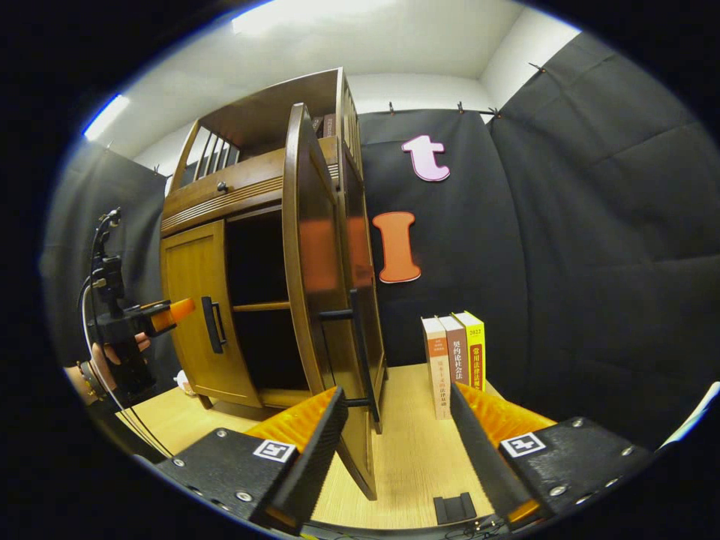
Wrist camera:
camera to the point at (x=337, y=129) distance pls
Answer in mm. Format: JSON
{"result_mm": 467}
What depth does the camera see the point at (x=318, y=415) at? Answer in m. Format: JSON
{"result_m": 0.102}
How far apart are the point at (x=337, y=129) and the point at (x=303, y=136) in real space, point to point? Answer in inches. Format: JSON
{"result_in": 15.1}
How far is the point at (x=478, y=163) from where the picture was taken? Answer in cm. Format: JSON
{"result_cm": 91.8}
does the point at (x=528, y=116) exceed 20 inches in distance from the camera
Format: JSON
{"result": true}
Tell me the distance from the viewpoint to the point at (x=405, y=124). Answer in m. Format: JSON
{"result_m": 0.993}
